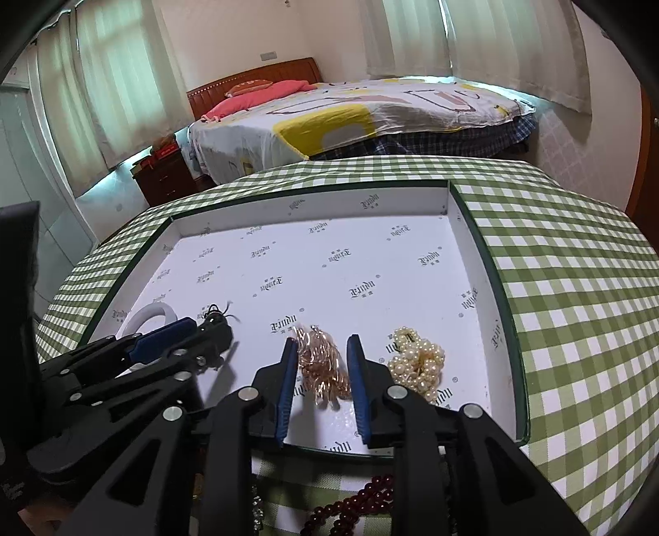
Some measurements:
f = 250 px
Give the pixel coordinates of the box floor. If it isn't there, say none.
(370,263)
Compared with the surface at (124,181), is the surface at (409,143) closer to the camera? Answer yes or no.
yes
